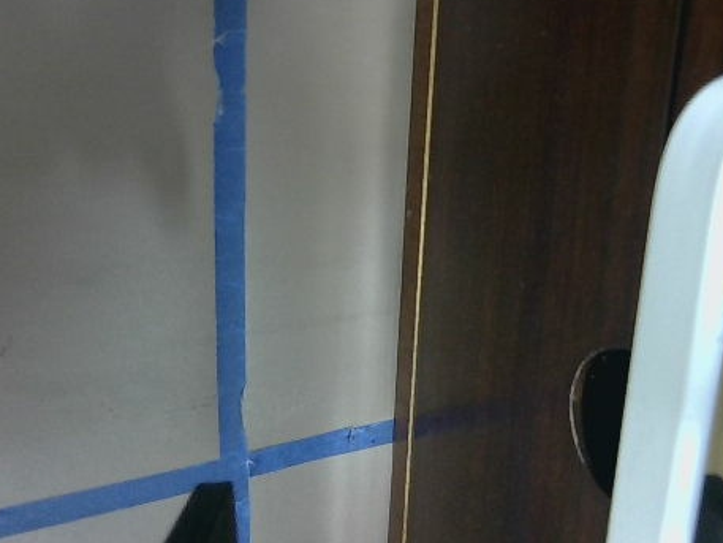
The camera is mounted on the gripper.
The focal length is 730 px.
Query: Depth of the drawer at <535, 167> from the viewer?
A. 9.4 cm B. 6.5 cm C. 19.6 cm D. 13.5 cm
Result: C.
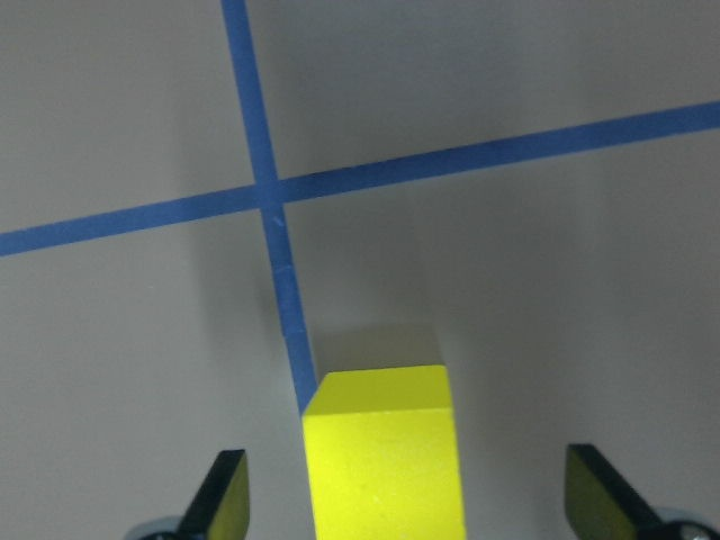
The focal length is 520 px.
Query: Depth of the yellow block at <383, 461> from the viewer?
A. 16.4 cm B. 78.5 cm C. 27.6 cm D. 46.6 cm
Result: A.
